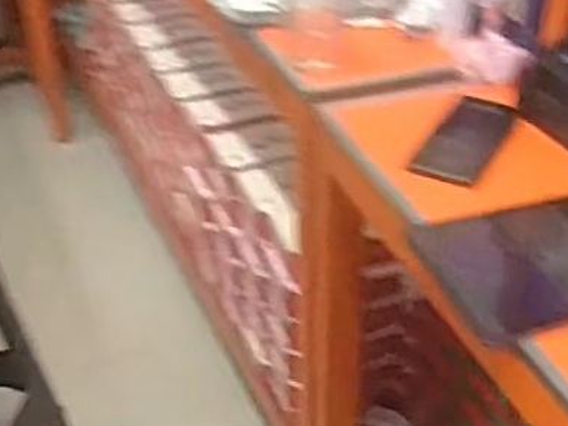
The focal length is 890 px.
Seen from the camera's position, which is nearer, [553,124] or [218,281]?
[553,124]

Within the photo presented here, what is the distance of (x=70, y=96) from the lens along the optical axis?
247.8 cm

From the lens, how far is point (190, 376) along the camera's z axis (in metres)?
1.80

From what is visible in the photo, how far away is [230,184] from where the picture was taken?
1433mm

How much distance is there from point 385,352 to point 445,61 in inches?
20.26

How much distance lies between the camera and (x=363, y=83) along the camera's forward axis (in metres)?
1.02

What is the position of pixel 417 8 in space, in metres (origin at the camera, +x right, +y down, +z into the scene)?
(0.181, -0.275, 1.187)

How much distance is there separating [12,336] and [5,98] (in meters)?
1.15

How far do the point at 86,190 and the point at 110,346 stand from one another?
0.49 meters

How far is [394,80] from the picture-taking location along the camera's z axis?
103.7 cm

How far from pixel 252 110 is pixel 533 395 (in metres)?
0.91

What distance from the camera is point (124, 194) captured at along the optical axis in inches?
86.46

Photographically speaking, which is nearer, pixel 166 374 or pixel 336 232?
pixel 336 232

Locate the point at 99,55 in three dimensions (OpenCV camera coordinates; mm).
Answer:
(-430, -374, 2224)

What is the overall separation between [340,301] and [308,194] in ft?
0.48

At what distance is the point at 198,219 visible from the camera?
5.517 feet

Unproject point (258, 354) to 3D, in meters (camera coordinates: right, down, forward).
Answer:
(-0.041, 0.238, 1.502)

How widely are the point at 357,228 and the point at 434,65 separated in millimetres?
222

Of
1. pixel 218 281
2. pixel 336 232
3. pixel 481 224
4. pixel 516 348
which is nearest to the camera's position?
pixel 516 348

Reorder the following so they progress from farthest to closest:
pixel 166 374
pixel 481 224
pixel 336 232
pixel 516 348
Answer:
pixel 166 374, pixel 336 232, pixel 481 224, pixel 516 348

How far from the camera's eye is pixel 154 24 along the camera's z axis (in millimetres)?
1829

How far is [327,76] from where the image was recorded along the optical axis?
3.394ft

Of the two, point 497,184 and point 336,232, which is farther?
point 336,232
